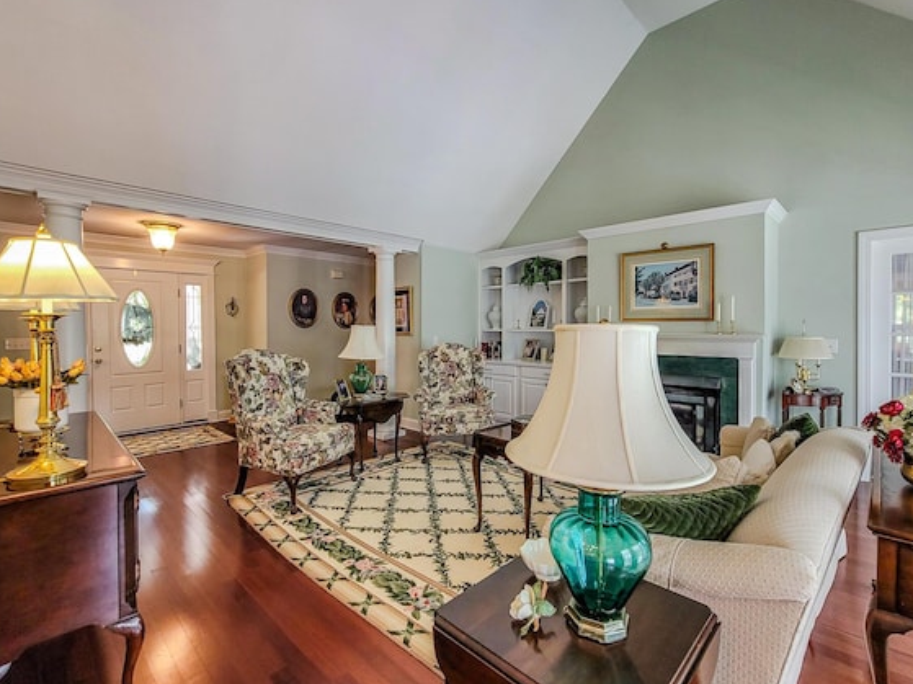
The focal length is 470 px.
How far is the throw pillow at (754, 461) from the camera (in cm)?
194.2
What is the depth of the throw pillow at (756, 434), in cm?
256.2
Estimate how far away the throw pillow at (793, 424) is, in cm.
236.6
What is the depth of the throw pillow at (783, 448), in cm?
211.6
